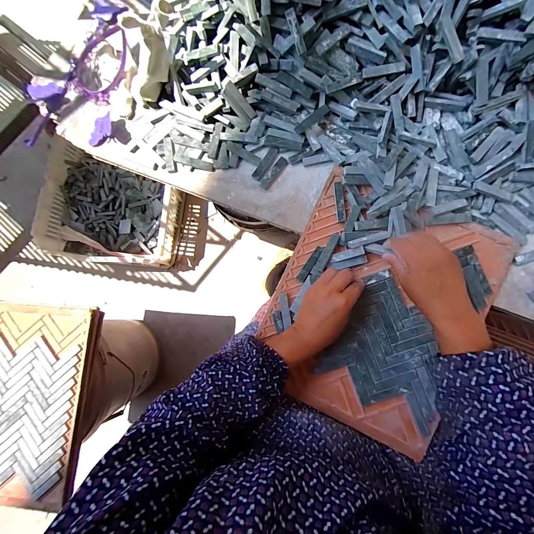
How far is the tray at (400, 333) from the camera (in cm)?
39.2
